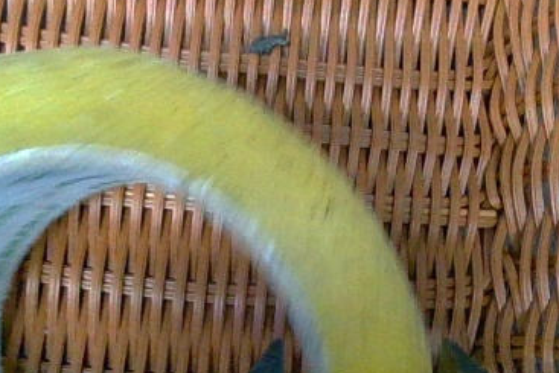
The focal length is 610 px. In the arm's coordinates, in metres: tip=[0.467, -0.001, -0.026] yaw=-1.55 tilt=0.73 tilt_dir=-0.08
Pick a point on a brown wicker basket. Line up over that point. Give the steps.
Brown wicker basket: at (533, 58)
Where the gripper would land: (346, 354)
Error right in the picture ≈ 0.057 m
Error up in the picture ≈ 0.075 m
Picture right, in the arm's axes = (cos(yaw), sin(yaw)) = (cos(-1.55), sin(-1.55)) = (0.021, -1.000)
Picture up, in the arm's axes = (-sin(yaw), cos(yaw)) = (1.000, 0.021)
Move = error right · picture right + error up · picture up = 0.057 · (0.021, -1.000) + 0.075 · (1.000, 0.021) = (0.076, -0.055) m
Goal = tip + move = (0.467, -0.001) + (0.076, -0.055) = (0.543, -0.056) m
Length of the move = √(0.076² + (-0.055)²) = 0.094 m
Lined up already (within 0.02 m)? 0.094 ≥ 0.02, so no
